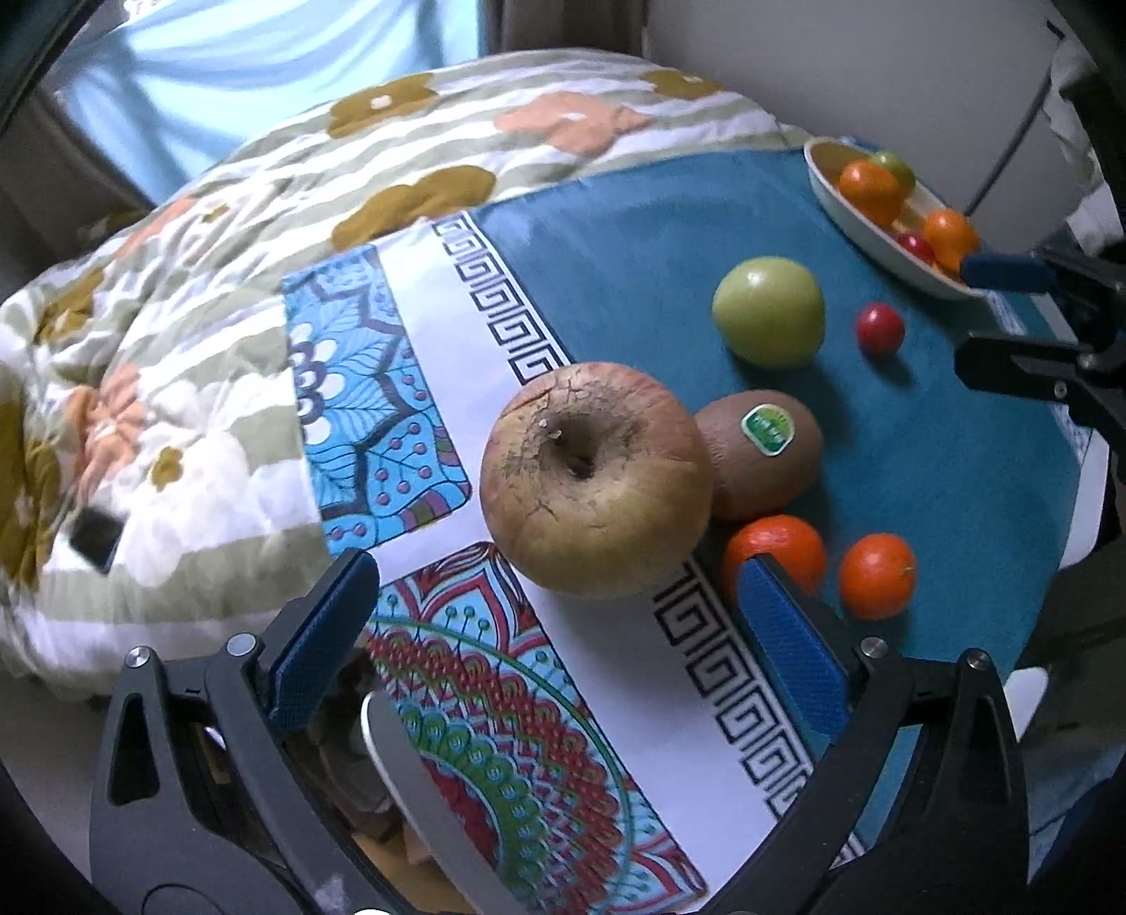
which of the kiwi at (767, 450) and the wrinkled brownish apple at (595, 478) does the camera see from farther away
kiwi

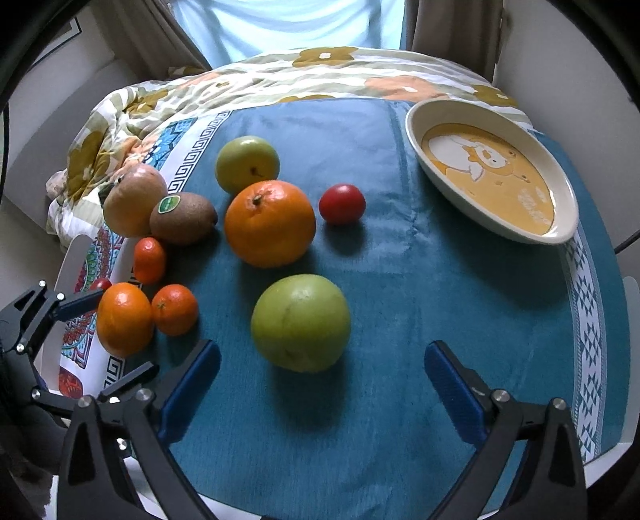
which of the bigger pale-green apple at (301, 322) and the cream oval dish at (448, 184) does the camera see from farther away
cream oval dish

